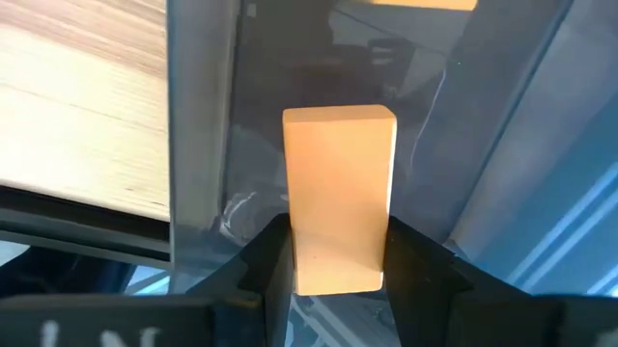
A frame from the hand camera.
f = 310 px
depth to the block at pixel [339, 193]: 9.0 centimetres
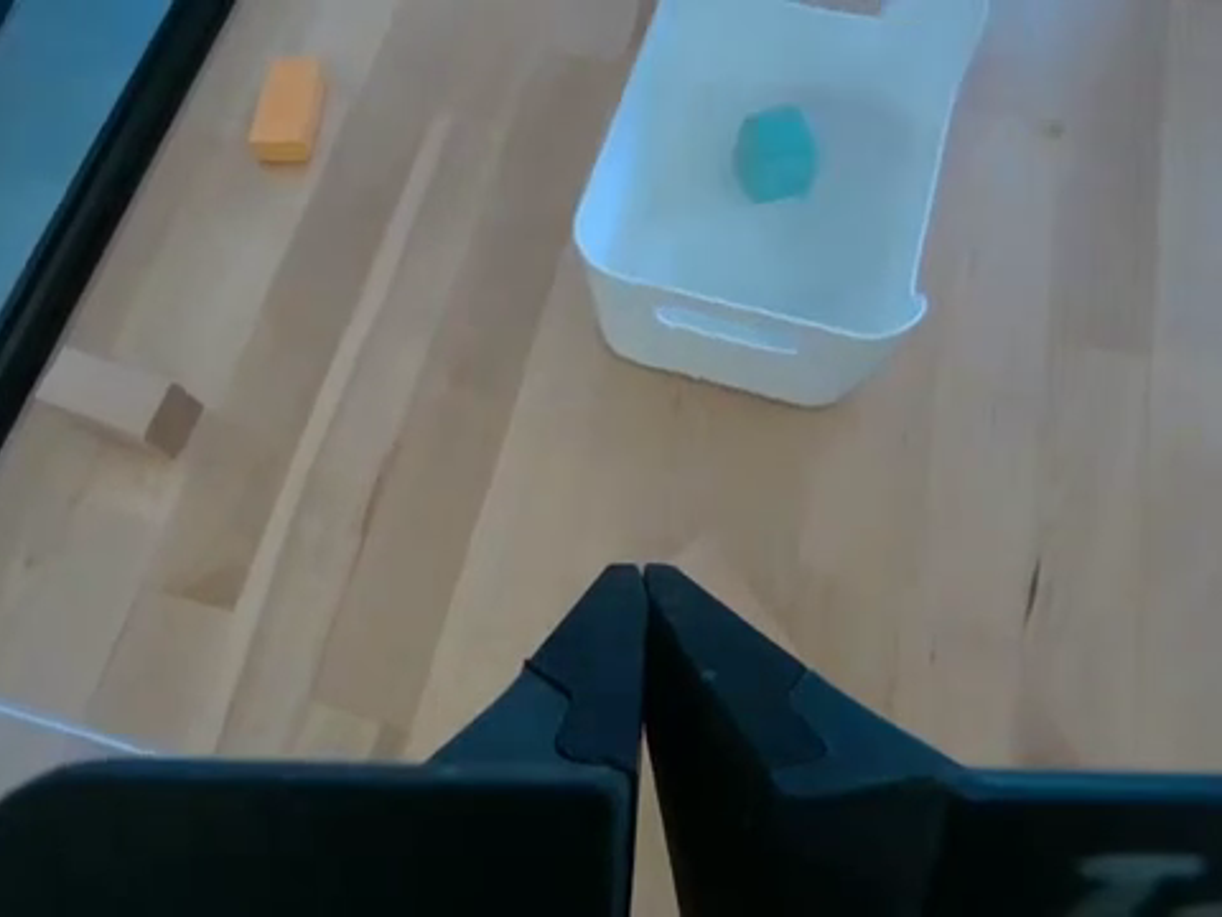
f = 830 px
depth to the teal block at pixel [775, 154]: 40.1 centimetres
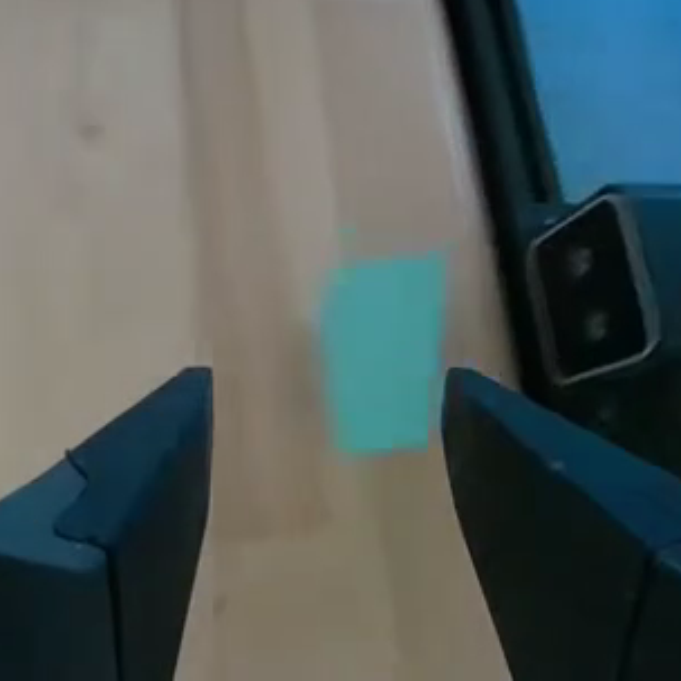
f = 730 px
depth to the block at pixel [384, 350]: 24.2 centimetres
